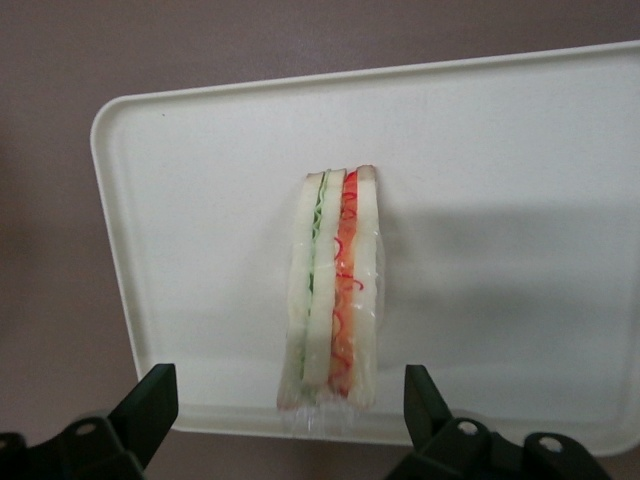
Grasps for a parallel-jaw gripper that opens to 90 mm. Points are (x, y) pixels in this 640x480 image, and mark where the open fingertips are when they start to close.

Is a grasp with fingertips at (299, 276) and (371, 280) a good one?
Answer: No

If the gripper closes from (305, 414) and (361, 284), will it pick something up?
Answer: No

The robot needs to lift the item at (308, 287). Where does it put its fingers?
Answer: [[275, 278], [398, 278]]

